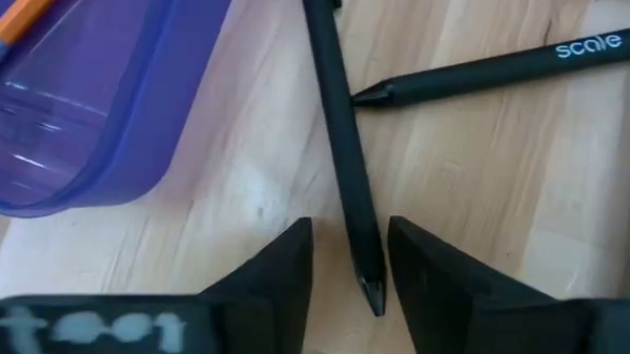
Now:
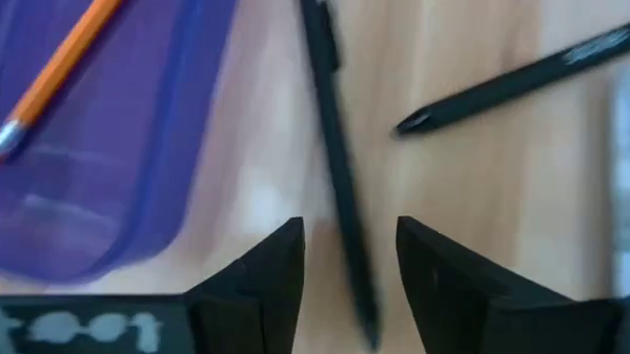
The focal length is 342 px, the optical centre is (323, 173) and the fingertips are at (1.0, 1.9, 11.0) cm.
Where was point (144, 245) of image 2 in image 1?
[118, 187]
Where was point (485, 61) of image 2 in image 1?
[521, 34]
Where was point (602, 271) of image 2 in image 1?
[622, 272]
